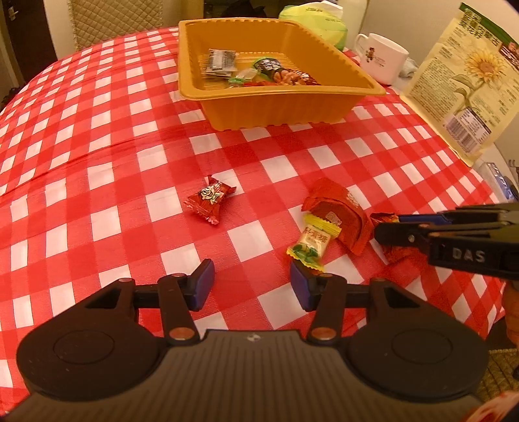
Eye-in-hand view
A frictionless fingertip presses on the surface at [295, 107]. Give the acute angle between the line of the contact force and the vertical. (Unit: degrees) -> 74
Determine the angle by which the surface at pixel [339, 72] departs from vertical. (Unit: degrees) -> 12
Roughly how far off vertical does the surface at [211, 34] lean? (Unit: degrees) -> 15
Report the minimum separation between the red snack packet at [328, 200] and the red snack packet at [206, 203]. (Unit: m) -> 0.06
